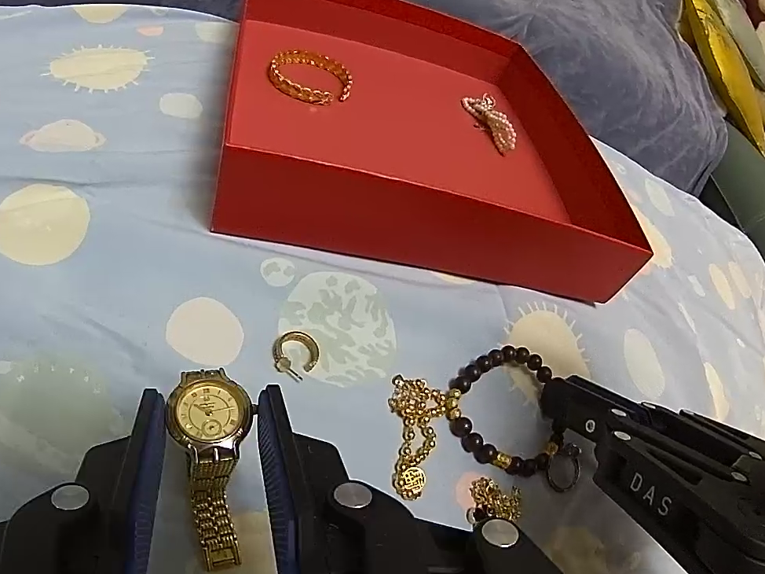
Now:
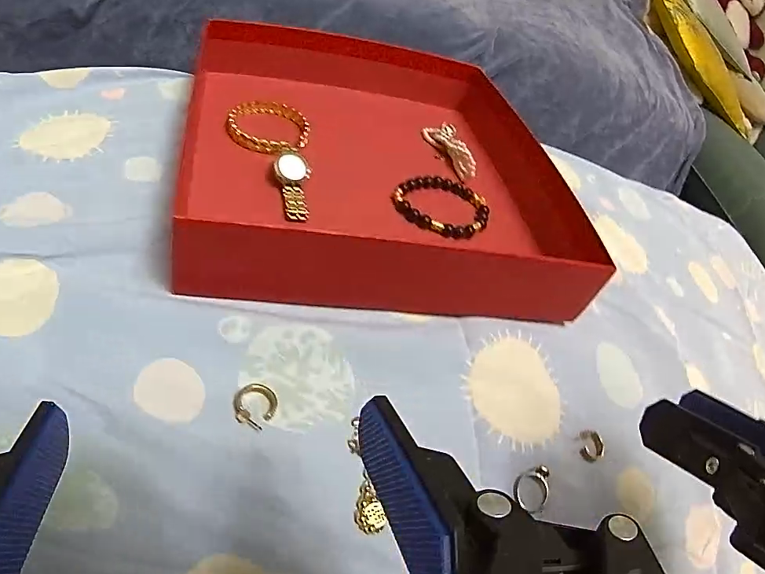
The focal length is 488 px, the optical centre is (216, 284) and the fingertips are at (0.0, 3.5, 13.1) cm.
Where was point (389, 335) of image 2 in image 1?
[432, 293]
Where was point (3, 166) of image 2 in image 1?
[31, 93]
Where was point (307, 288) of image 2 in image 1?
[352, 236]
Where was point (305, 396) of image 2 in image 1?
[347, 349]
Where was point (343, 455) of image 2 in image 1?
[384, 414]
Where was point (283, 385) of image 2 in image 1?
[324, 336]
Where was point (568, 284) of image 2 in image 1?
[604, 263]
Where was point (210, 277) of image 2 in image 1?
[255, 213]
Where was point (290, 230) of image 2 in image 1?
[344, 169]
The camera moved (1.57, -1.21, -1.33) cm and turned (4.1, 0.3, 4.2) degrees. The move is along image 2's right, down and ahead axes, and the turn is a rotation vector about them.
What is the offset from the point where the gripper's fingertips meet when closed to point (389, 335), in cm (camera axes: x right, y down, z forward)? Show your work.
In image 1: (432, 293)
Lens distortion: too large to triangulate
Depth by eye: about 22.3 cm
Right of the camera: about 8.3 cm
Down from the camera: about 2.4 cm
From the fingertips = (right, down, depth) - fingertips = (8.3, 2.4, 22.3) - (0.0, 3.5, 13.1) = (8.3, -1.1, 9.2) cm
Between the fingers? no
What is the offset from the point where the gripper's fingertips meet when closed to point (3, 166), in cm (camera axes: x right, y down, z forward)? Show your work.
In image 1: (31, 93)
Lens distortion: too large to triangulate
Depth by eye: about 27.6 cm
Right of the camera: about -13.2 cm
Down from the camera: about -7.4 cm
From the fingertips = (right, down, depth) - fingertips = (-13.2, -7.4, 27.6) - (0.0, 3.5, 13.1) = (-13.2, -10.9, 14.5) cm
Between the fingers? no
